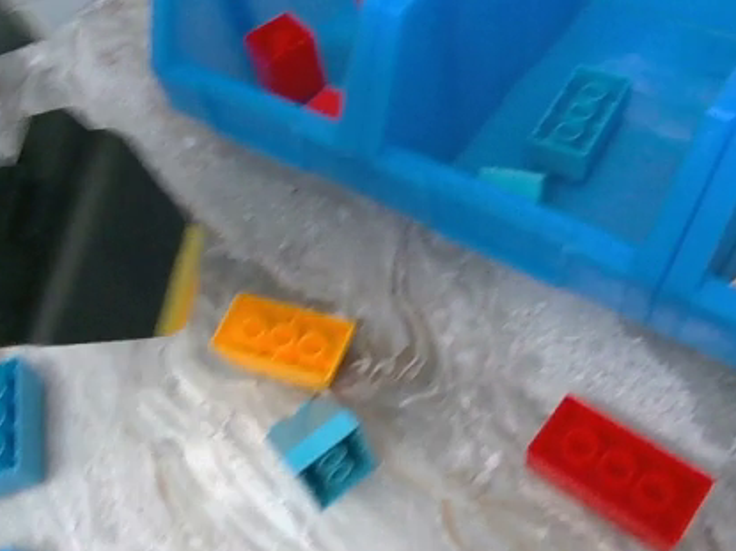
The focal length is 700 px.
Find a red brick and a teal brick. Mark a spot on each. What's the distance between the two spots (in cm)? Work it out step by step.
Red brick: pixel (621, 472), depth ≈ 26.8 cm
Teal brick: pixel (323, 449), depth ≈ 26.5 cm
Offset across the image ≈ 11.6 cm
Depth offset = 26.8 − 26.5 = 0.3 cm
Total distance = √(offset across the image² + depth offset²) = √(11.6² + 0.3²) = 11.6 cm
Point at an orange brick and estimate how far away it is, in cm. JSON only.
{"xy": [282, 339], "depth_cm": 33.0}
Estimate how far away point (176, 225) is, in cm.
19.8
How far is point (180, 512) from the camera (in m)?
0.31
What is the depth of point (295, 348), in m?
0.33
